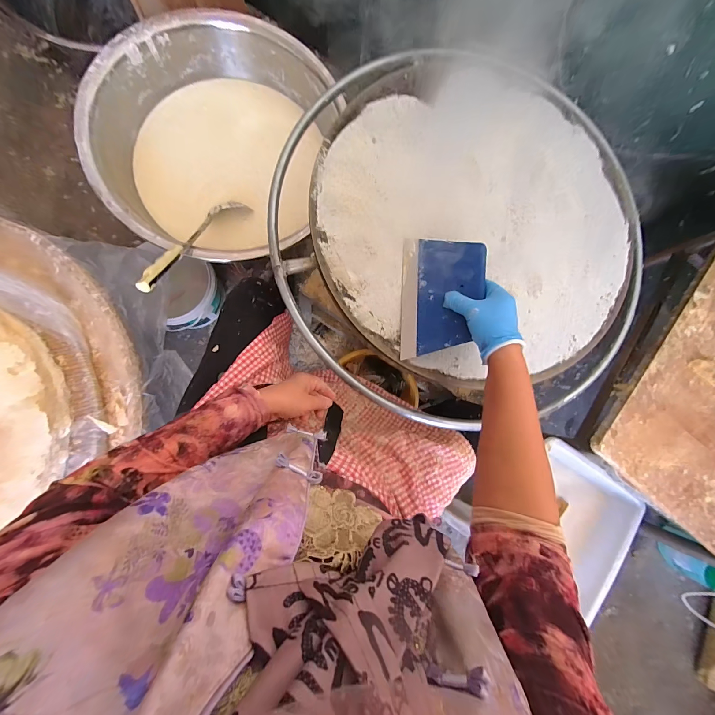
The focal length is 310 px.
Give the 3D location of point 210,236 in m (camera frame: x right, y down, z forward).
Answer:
(-0.332, -0.273, 0.698)

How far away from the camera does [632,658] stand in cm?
111.5

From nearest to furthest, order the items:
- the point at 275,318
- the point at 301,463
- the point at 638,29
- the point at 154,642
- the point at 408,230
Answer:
the point at 154,642, the point at 301,463, the point at 408,230, the point at 275,318, the point at 638,29

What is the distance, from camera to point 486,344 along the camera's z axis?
399mm

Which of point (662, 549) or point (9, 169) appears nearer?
point (9, 169)

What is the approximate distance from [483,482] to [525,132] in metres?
0.612

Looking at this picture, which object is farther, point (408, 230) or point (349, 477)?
point (408, 230)

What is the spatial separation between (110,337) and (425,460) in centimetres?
62.9

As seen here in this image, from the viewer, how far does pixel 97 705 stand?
124 mm

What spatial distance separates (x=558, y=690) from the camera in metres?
0.202

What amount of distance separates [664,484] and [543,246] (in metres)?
0.484

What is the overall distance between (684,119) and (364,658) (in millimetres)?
1255

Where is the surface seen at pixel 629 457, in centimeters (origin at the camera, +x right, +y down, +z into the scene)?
(49.0, 18.0, 55.5)

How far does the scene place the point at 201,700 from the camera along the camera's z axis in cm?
12.8

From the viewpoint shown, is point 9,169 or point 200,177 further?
point 9,169

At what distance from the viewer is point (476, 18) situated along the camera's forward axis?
2.396 feet

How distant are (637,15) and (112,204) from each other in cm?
114.5

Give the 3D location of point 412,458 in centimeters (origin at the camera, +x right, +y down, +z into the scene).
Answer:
(10.2, 18.5, 56.6)

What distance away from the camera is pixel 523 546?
30.3cm

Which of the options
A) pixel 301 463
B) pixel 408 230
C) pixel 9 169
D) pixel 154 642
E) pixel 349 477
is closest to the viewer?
pixel 154 642

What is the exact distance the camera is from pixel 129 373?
1.848 feet

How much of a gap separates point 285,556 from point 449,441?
1.444 feet

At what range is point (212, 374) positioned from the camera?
51.1cm
